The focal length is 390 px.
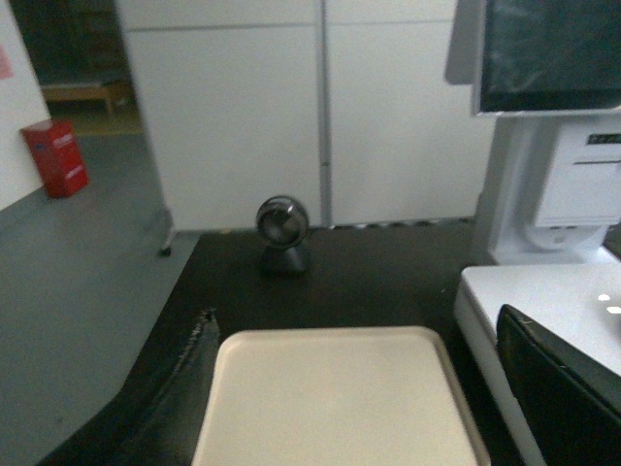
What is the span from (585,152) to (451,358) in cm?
31.6

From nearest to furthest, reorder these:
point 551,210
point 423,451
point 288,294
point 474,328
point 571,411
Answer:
1. point 571,411
2. point 423,451
3. point 474,328
4. point 551,210
5. point 288,294

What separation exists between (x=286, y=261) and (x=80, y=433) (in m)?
0.614

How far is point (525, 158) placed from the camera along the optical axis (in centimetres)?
53.7

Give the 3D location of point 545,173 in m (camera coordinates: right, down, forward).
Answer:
(0.298, -0.089, 0.513)

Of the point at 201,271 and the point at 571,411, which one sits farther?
the point at 201,271

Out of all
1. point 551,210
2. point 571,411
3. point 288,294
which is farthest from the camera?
point 288,294

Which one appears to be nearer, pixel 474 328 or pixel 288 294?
pixel 474 328

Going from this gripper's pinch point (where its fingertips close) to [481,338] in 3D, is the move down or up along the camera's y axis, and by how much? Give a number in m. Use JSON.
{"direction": "down", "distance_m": 0.090}

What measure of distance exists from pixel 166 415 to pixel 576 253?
685mm

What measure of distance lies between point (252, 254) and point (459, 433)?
18.35 inches

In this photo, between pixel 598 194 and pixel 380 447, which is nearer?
pixel 380 447

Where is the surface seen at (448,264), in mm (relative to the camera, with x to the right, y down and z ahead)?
(228, 42, 693)

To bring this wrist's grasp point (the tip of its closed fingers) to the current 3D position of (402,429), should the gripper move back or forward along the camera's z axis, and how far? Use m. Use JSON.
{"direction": "forward", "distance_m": 0.326}

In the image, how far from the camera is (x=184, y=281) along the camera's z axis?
2.229ft

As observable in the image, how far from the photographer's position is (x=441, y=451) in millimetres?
402

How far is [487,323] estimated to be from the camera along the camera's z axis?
0.437m

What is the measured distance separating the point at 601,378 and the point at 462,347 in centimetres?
48.4

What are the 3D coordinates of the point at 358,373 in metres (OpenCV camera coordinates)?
(0.049, 0.169, 0.496)

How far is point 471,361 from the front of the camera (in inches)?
19.85

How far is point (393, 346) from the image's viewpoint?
53.2 cm

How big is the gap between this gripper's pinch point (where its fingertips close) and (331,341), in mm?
461

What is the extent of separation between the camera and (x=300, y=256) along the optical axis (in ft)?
2.267

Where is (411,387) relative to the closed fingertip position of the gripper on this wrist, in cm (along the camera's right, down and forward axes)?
(10.3, 15.6, 37.3)

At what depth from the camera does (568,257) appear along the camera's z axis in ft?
1.960

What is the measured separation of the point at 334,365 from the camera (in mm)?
510

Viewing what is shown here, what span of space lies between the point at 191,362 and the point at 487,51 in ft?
1.559
